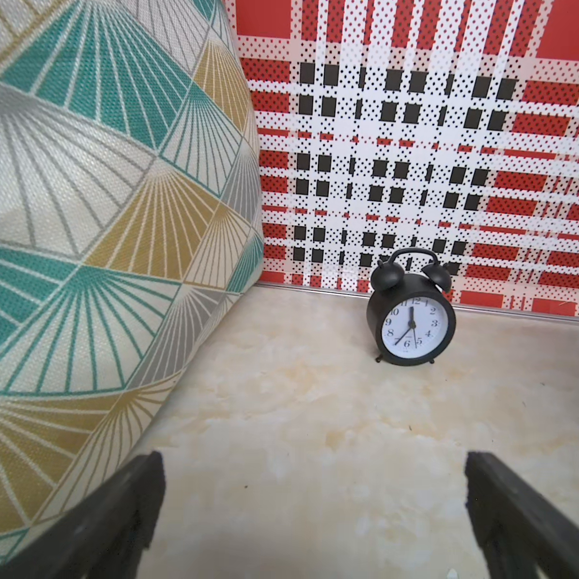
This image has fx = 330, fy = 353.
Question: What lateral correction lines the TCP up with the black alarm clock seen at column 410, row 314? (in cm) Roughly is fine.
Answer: About 10 cm to the right.

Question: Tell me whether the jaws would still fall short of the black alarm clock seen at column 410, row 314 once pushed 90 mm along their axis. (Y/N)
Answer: Y

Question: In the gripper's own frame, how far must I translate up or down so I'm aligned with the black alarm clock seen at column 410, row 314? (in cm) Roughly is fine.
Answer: Move 9 cm down.

